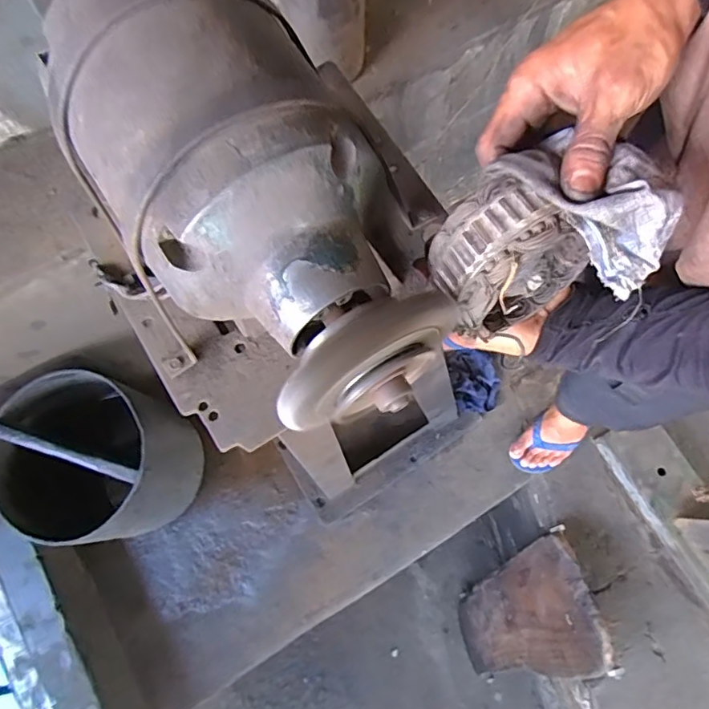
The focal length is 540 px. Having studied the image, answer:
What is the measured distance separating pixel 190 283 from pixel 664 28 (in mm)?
292

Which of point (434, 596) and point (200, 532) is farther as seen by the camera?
point (434, 596)

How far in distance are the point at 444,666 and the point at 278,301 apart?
1949 millimetres

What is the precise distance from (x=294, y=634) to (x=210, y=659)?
0.185 meters

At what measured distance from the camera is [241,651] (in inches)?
45.73

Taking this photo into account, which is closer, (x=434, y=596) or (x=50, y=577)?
(x=50, y=577)

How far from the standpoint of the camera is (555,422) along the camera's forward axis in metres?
1.140

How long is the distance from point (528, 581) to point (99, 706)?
94.5cm

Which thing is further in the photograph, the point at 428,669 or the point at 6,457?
the point at 428,669

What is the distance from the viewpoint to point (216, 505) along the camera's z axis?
126.7 cm

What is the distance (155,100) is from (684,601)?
1313mm

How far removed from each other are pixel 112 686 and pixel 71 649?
116 mm

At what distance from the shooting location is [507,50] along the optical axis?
3.016 feet

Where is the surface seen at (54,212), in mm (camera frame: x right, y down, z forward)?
(-450, -211, 871)

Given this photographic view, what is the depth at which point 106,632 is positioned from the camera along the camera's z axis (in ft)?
3.797

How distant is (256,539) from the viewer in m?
1.226

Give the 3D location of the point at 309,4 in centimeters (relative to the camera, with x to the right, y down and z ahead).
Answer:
(-5.2, -44.0, 71.0)

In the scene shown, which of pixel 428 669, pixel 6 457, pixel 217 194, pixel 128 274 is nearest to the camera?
pixel 217 194

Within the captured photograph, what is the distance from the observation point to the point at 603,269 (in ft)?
1.031

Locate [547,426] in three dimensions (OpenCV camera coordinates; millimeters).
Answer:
(428, 161, 1146)

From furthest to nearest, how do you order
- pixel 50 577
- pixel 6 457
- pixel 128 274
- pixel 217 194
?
pixel 50 577 → pixel 6 457 → pixel 128 274 → pixel 217 194

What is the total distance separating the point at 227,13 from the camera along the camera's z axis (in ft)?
1.064

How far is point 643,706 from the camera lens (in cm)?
105.7
